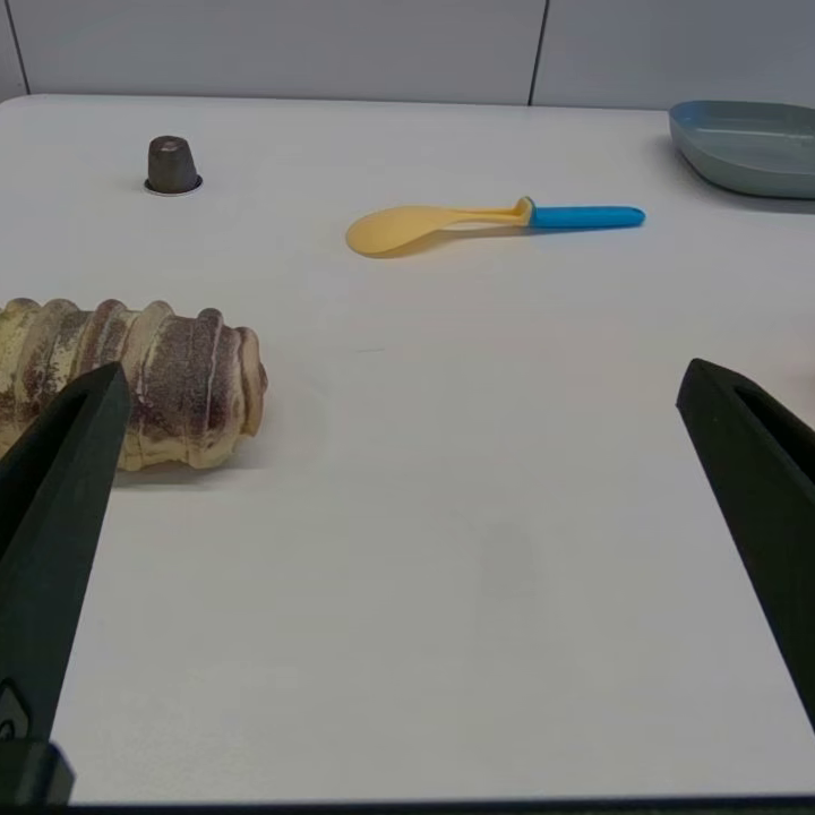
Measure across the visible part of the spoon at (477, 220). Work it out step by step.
True span: about 15.5 cm
Edge pixels: (345, 235), (609, 206)
Span in pixels = sqrt((609 - 345)^2 + (235 - 206)^2) = 266 px
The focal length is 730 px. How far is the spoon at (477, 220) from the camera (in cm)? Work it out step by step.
Depth = focal length * true span / span in pixels = 730 * 15.5 / 266 = 42.5 cm
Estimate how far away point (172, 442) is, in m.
0.249
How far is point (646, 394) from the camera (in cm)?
30.7
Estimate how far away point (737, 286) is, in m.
0.378
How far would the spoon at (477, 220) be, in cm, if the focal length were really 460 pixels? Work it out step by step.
Depth = focal length * true span / span in pixels = 460 * 15.5 / 266 = 26.8 cm
